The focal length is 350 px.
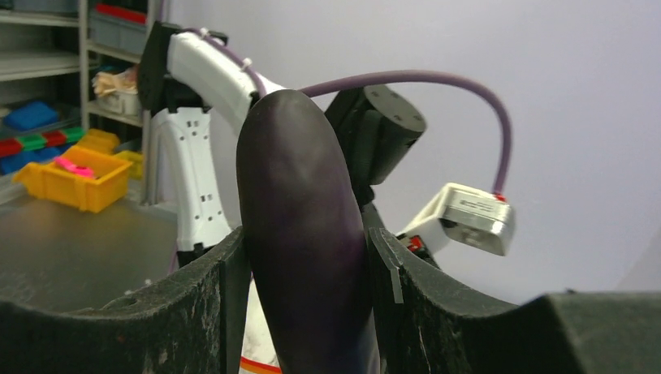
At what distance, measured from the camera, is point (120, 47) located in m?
1.854

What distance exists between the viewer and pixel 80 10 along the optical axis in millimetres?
1792

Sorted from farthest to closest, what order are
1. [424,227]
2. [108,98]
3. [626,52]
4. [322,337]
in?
[108,98]
[626,52]
[424,227]
[322,337]

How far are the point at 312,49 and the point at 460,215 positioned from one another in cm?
52.0

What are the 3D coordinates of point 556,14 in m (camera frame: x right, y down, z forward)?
(0.380, -0.291, 0.588)

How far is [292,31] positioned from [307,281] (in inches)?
24.61

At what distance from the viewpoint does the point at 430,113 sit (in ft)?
2.204

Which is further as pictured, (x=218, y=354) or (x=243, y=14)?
(x=243, y=14)

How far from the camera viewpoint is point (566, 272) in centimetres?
75.8

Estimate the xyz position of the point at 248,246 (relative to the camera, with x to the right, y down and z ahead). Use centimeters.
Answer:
(-2.8, 2.0, 12.0)

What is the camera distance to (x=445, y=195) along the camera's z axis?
24.1cm

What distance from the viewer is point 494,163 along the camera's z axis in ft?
2.268

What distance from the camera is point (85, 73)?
6.456 ft

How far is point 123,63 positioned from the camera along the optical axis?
2002 millimetres

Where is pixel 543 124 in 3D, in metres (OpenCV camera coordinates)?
(0.398, -0.117, 0.655)

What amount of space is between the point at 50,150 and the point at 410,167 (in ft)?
6.995

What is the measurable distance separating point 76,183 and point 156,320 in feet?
2.580

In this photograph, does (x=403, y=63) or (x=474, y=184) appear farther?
(x=474, y=184)

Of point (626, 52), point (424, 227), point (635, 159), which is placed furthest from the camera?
point (635, 159)

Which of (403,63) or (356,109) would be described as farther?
(403,63)

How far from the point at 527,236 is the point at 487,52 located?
0.388 metres

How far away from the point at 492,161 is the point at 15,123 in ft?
7.773

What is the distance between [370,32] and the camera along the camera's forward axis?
63.3 centimetres
